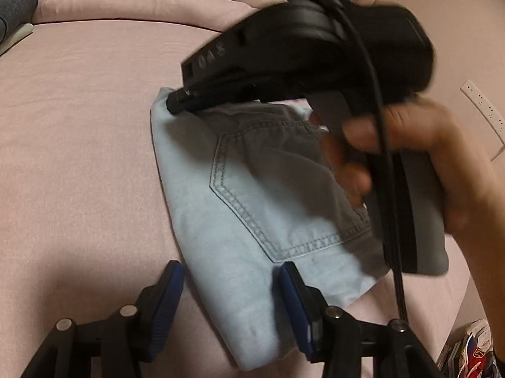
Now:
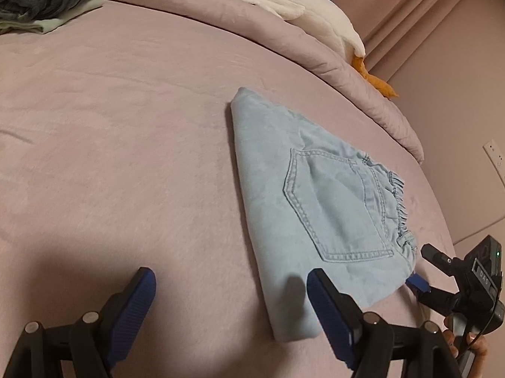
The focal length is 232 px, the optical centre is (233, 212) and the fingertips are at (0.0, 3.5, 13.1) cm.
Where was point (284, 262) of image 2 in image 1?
[221, 275]
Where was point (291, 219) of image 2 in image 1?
[225, 218]
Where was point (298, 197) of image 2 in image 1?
[231, 189]
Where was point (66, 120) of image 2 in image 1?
out of view
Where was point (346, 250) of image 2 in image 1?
[308, 238]
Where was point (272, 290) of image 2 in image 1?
[216, 312]
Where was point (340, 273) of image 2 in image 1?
[304, 268]
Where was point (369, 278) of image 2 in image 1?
[346, 265]
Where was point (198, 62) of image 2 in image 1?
[124, 61]
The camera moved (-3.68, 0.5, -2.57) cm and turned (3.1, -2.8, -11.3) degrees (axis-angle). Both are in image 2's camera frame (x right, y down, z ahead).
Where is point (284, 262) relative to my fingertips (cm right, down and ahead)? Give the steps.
Same point in image 1: (221, 275)
Lens distortion: small
With the camera's turn undone = (221, 275) rotated by (-3.1, 2.8, 11.3) degrees = (219, 286)
Shift in x = 219 - 284 = -65 px
Pixels from centre = 219 - 233 = -14 px
Depth = (focal length × move right - pixels from centre × move ahead) / shift = (232 × (-3.68) - (-14) × (-2.57)) / (-65) = (-853.76 - 35.98) / (-65) = -889.74 / (-65) = 13.7 cm
Right of the camera = (x - centre x) × depth / focal length = (284 - 233) × 13.7 / 232 = 3.0 cm
Down from the camera = (y - centre y) × depth / focal length = (262 - 212) × 13.7 / 232 = 3.0 cm
Offset = (right, down, depth) - fingertips = (3.0, 3.0, 13.7) - (0.0, 3.5, 13.1) = (3.0, -0.5, 0.6) cm
Between the fingers? maybe
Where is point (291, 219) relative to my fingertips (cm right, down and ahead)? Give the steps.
Same point in image 1: (225, 218)
Lens distortion: small
With the camera's turn undone = (225, 218) rotated by (-3.1, 2.8, 11.3) degrees = (234, 230)
Shift in x = 234 - 291 = -57 px
Pixels from centre = 234 - 233 = 1 px
Depth = (focal length × move right - pixels from centre × move ahead) / shift = (232 × (-3.68) - 1 × (-2.57)) / (-57) = (-853.76 - (-2.57)) / (-57) = -851.19 / (-57) = 14.9 cm
Right of the camera = (x - centre x) × depth / focal length = (291 - 233) × 14.9 / 232 = 3.7 cm
Down from the camera = (y - centre y) × depth / focal length = (219 - 212) × 14.9 / 232 = 0.4 cm
Offset = (right, down, depth) - fingertips = (3.7, 0.4, 14.9) - (0.0, 3.5, 13.1) = (3.7, -3.1, 1.8) cm
Between the fingers? no
